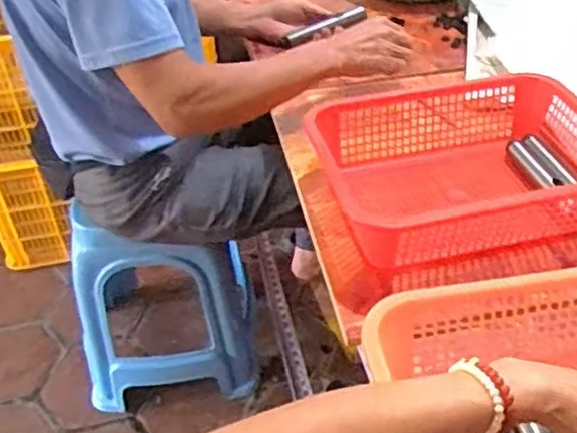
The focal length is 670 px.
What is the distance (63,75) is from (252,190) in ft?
1.040

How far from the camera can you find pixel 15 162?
1587 mm

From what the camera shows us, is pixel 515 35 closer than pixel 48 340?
Yes

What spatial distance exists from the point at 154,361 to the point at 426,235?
2.573 feet

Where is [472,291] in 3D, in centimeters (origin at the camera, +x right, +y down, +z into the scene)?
(15.9, 6.4, 57.0)

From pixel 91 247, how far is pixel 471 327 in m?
0.763

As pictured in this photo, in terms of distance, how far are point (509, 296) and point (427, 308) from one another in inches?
3.00

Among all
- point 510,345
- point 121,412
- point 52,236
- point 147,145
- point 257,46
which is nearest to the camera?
point 510,345

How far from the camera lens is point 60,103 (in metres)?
0.963

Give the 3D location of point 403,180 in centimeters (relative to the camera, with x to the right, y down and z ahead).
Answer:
(14.0, -4.3, 81.1)

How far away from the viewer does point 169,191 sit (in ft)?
3.389

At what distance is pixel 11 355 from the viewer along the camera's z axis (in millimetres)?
1428

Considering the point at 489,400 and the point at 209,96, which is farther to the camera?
the point at 209,96

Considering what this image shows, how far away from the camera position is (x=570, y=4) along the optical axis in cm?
107.5

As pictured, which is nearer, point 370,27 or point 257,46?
point 370,27

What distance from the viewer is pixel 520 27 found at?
1.054 metres

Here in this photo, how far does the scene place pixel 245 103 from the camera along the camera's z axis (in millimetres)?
902

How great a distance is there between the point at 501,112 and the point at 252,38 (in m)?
0.492

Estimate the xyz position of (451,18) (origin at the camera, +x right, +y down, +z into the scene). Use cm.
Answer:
(29.8, -36.2, 120.9)

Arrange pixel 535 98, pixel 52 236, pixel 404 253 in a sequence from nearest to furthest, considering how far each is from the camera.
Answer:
pixel 404 253 < pixel 535 98 < pixel 52 236

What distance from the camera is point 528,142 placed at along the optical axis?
849 mm

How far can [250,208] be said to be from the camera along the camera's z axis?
1.019 meters

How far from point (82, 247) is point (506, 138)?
73.9 cm
